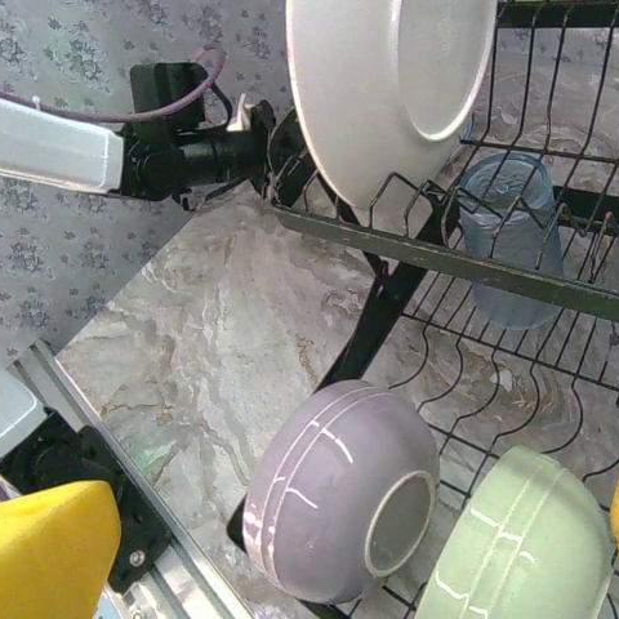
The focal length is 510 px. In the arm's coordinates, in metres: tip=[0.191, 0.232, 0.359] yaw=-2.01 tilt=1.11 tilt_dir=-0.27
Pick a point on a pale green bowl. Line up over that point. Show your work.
Pale green bowl: pixel (528, 553)
Where the gripper would land: (494, 606)
Offset right in the image ≈ 0.019 m
Offset up in the image ≈ 0.021 m
Image right, in the arm's axes = (cos(yaw), sin(yaw)) = (cos(-2.01), sin(-2.01)) = (-0.425, -0.905)
Image up, in the arm's axes = (-sin(yaw), cos(yaw)) = (0.905, -0.425)
Move = offset right × image right + offset up × image up = 0.019 × (-0.425, -0.905) + 0.021 × (0.905, -0.425) = (0.011, -0.026) m
New position = tip + move = (0.191, 0.232) + (0.011, -0.026) = (0.202, 0.206) m
Distance to move = √(0.011² + (-0.026)²) = 0.028 m
Lined up already (within 0.02 m)? 0.028 ≥ 0.02, so no
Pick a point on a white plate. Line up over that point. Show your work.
White plate: pixel (387, 71)
Where the gripper would land: (494, 606)
Offset right in the image ≈ 0.007 m, ignoring height (the point only appears left of the landing spot because of the viewpoint)
Offset up in the image ≈ 0.194 m
Image right, in the arm's axes = (cos(yaw), sin(yaw)) = (cos(-2.01), sin(-2.01)) = (-0.425, -0.905)
Image up, in the arm's axes = (-sin(yaw), cos(yaw)) = (0.905, -0.425)
Move = offset right × image right + offset up × image up = 0.007 × (-0.425, -0.905) + 0.194 × (0.905, -0.425) = (0.173, -0.089) m
New position = tip + move = (0.191, 0.232) + (0.173, -0.089) = (0.364, 0.143) m
Distance to move = √(0.173² + (-0.089)²) = 0.195 m
Lined up already (within 0.02 m)? 0.195 ≥ 0.02, so no
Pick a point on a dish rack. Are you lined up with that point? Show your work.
Dish rack: pixel (493, 390)
Where the gripper would land: (494, 606)
Offset right in the image ≈ 0.010 m
Offset up in the image ≈ 0.186 m
Image right, in the arm's axes = (cos(yaw), sin(yaw)) = (cos(-2.01), sin(-2.01)) = (-0.425, -0.905)
Image up, in the arm's axes = (-sin(yaw), cos(yaw)) = (0.905, -0.425)
Move = offset right × image right + offset up × image up = 0.010 × (-0.425, -0.905) + 0.186 × (0.905, -0.425) = (0.164, -0.088) m
New position = tip + move = (0.191, 0.232) + (0.164, -0.088) = (0.355, 0.144) m
Distance to move = √(0.164² + (-0.088)²) = 0.186 m
Lined up (within 0.02 m)? 0.186 ≥ 0.02, so no
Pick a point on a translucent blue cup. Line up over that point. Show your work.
Translucent blue cup: pixel (521, 237)
Where the gripper would land: (494, 606)
Offset right in the image ≈ 0.057 m
Offset up in the image ≈ 0.227 m
Image right, in the arm's axes = (cos(yaw), sin(yaw)) = (cos(-2.01), sin(-2.01)) = (-0.425, -0.905)
Image up, in the arm's axes = (-sin(yaw), cos(yaw)) = (0.905, -0.425)
Move = offset right × image right + offset up × image up = 0.057 × (-0.425, -0.905) + 0.227 × (0.905, -0.425) = (0.181, -0.148) m
New position = tip + move = (0.191, 0.232) + (0.181, -0.148) = (0.372, 0.084) m
Distance to move = √(0.181² + (-0.148)²) = 0.234 m
Lined up already (within 0.02 m)? 0.234 ≥ 0.02, so no
